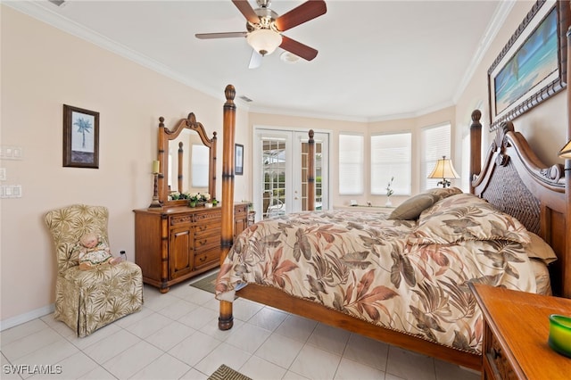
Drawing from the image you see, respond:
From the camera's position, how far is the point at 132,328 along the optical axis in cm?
203

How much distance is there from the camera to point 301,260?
169 centimetres

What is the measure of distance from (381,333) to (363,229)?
639 mm

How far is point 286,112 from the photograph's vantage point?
198 inches

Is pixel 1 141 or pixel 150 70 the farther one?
pixel 150 70

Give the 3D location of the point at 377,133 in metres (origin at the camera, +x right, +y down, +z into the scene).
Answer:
(2.03, -1.24, 5.30)

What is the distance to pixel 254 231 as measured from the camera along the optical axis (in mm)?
1926

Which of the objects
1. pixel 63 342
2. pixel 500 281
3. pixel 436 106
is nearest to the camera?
pixel 500 281

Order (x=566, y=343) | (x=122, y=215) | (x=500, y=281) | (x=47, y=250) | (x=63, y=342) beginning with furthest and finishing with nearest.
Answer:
(x=122, y=215) → (x=47, y=250) → (x=63, y=342) → (x=500, y=281) → (x=566, y=343)

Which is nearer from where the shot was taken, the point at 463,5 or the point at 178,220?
the point at 463,5

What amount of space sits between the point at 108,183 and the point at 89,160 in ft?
0.98

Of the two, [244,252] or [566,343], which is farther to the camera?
[244,252]

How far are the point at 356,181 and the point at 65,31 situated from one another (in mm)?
5028

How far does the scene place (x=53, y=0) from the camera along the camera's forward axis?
2.04m

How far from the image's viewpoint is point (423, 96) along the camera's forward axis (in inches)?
161

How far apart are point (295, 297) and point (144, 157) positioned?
8.32 ft

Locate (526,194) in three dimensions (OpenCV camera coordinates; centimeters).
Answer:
(143, 3, 143)

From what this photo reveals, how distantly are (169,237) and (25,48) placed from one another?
2.09 metres

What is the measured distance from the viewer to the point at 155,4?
2.08 meters

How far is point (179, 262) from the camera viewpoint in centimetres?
283

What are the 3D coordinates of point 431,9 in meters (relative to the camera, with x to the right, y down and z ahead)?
(1.27, -1.58, 2.11)

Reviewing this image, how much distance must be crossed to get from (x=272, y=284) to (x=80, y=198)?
219 centimetres

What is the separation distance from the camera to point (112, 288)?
208 centimetres
